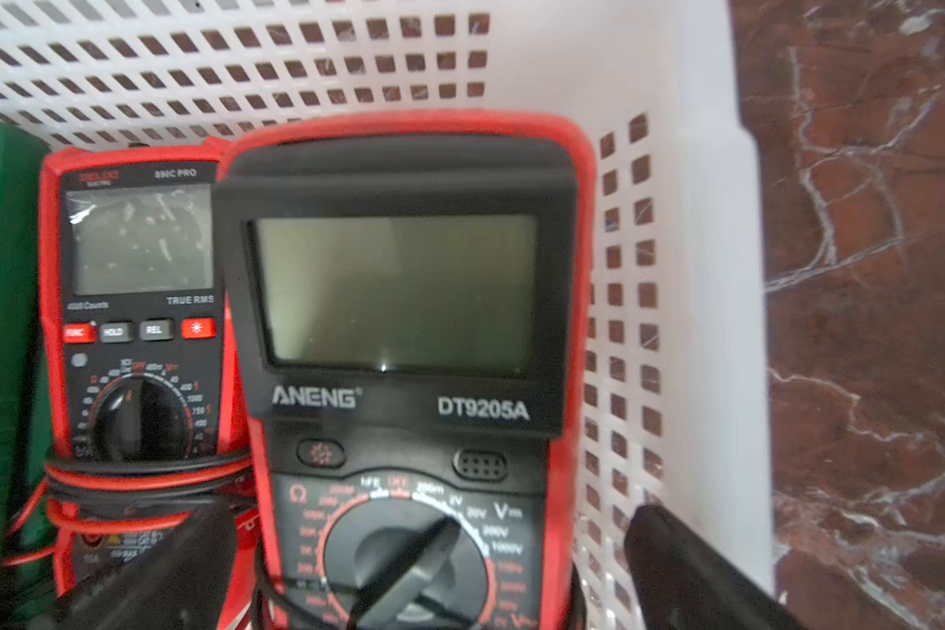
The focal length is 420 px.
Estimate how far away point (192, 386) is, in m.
0.154
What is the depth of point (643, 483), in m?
0.115
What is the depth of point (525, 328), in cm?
9.3
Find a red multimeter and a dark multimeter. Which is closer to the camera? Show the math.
Red multimeter: pixel (149, 424), depth ~ 15.3 cm
Dark multimeter: pixel (401, 230), depth ~ 9.3 cm
Comparison: 9.3 < 15.3
Closer to the camera: dark multimeter
